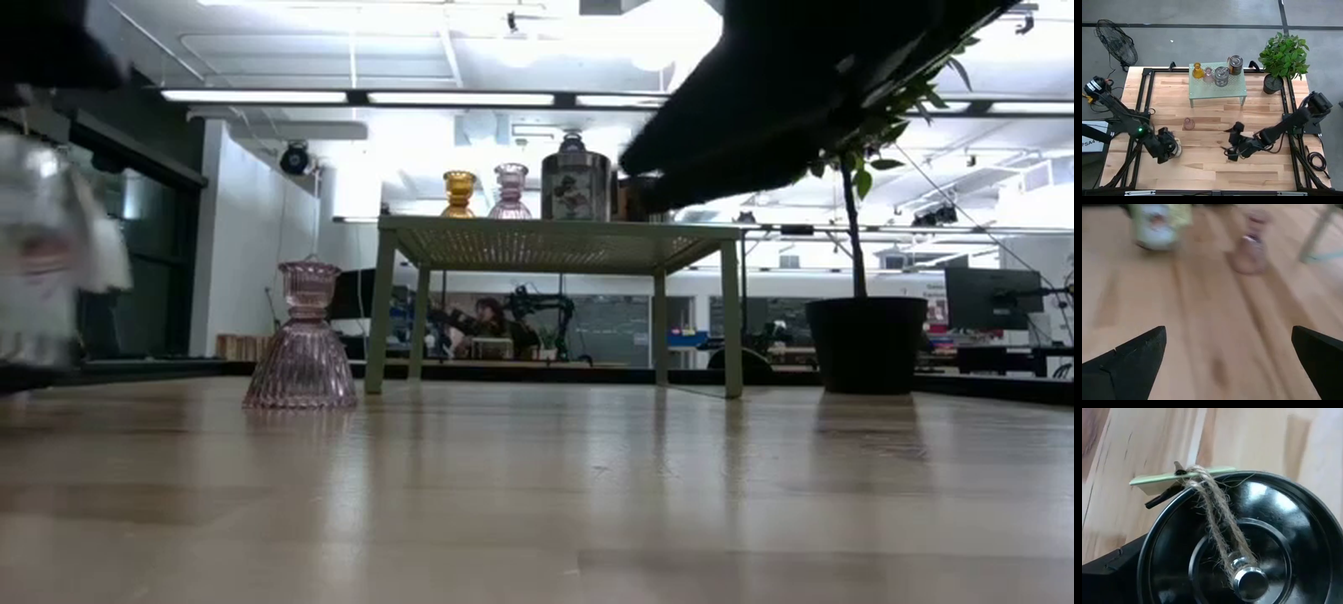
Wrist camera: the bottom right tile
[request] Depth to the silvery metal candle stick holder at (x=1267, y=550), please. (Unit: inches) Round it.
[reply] 3 in.
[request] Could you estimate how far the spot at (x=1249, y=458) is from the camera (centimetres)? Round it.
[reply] 19 cm.
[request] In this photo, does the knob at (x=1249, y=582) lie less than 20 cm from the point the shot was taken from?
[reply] Yes.
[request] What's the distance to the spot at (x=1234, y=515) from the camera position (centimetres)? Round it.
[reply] 7 cm.
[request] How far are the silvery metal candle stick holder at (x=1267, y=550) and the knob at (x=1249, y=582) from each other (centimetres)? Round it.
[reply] 2 cm.
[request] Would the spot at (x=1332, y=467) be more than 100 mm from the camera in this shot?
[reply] Yes.
